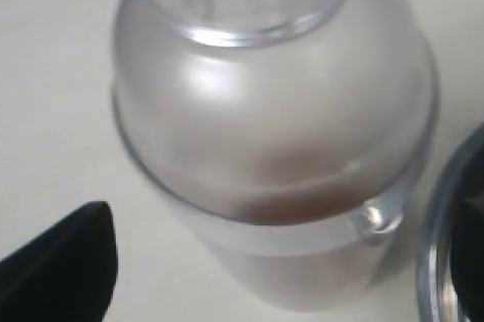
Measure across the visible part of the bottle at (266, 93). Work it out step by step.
Physical size ≈ 20.6 cm
Opposite edges: (115, 102), (436, 84)
Size in the image = sqrt((436 - 115)^2 + (102 - 84)^2) = 322 px
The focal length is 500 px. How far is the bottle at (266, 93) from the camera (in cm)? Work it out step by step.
Distance from the camera = focal length * physical size / size in the image = 500 * 20.6 / 322 = 32.0 cm
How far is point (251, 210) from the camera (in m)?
0.28
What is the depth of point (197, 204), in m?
0.28
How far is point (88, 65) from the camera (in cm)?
34.4
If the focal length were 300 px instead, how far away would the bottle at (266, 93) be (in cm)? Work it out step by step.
Distance from the camera = focal length * physical size / size in the image = 300 * 20.6 / 322 = 19.2 cm
